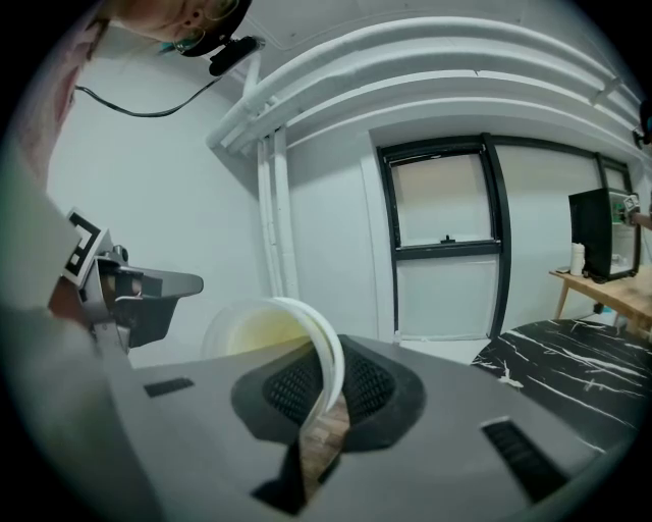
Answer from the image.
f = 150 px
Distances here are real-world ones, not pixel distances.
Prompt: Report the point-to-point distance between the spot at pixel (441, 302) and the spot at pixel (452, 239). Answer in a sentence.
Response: A straight line from the spot at pixel (441, 302) to the spot at pixel (452, 239) would be 52.2 cm long.

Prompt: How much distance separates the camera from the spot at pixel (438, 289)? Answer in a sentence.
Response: The z-distance from the camera to the spot at pixel (438, 289) is 109.1 cm.

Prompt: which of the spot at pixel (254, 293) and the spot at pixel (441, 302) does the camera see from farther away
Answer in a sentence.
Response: When the spot at pixel (254, 293) and the spot at pixel (441, 302) are compared by camera distance, the farther is the spot at pixel (254, 293).

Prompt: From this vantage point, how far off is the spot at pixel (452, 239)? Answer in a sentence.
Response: The distance from the camera to the spot at pixel (452, 239) is 101.0 cm.

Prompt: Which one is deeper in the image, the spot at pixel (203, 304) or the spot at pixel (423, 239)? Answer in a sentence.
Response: Ranking the spot at pixel (423, 239) and the spot at pixel (203, 304) by depth, the farther comes out as the spot at pixel (423, 239).

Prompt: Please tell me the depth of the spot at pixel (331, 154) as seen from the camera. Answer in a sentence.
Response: Looking through the camera, the spot at pixel (331, 154) is about 101.3 cm away.

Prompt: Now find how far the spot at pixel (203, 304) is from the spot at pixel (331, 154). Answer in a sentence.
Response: Measured in 3D, the distance from the spot at pixel (331, 154) to the spot at pixel (203, 304) is 143.3 cm.

